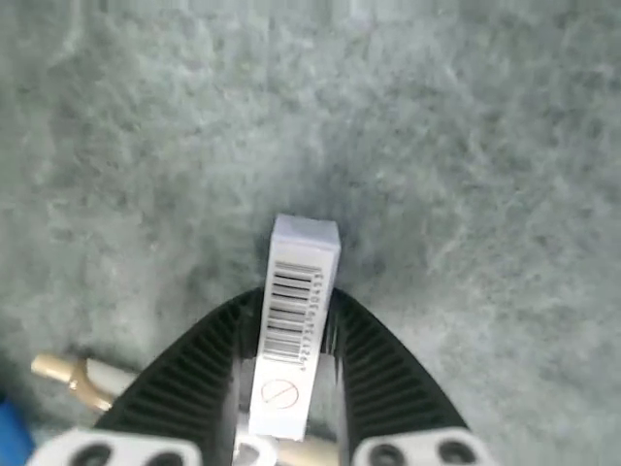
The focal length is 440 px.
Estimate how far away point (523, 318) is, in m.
0.124
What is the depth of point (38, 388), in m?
0.142
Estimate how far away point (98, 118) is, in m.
0.105
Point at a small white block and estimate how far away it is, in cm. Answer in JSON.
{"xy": [303, 260], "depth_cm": 10.2}
